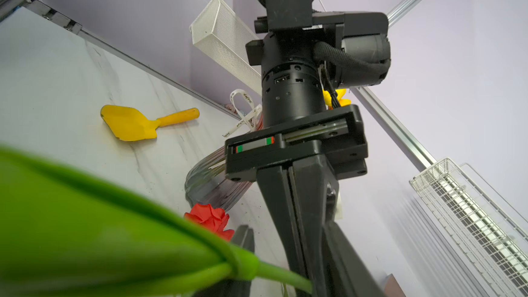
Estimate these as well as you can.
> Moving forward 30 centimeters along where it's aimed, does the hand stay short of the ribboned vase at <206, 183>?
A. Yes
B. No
B. No
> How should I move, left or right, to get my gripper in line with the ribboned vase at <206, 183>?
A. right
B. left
B. left
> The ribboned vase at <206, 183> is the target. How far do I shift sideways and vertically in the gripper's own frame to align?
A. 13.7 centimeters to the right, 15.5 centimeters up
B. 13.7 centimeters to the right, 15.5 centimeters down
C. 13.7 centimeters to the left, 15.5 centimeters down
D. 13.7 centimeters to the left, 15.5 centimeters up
C. 13.7 centimeters to the left, 15.5 centimeters down
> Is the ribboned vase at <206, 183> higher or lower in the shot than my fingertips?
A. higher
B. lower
A. higher
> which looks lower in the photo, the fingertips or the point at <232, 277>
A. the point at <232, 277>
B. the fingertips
A. the point at <232, 277>
